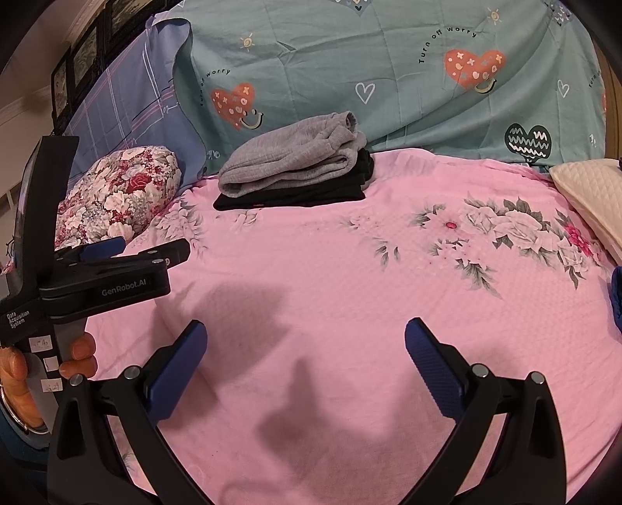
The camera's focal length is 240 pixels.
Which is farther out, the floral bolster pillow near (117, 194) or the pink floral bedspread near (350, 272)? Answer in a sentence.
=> My answer is the floral bolster pillow.
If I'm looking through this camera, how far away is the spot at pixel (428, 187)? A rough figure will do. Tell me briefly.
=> Close to 34 centimeters.
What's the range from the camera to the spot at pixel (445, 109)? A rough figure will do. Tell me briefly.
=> 38 centimeters from the camera.
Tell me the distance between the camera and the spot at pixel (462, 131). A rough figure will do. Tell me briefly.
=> Looks like 39 centimeters.
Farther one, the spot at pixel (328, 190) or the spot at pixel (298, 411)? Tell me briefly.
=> The spot at pixel (328, 190), by depth.
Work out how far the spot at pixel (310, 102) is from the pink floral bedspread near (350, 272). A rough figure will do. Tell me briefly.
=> Around 43 centimeters.
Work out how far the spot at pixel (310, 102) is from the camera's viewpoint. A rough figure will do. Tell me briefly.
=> About 47 centimeters.
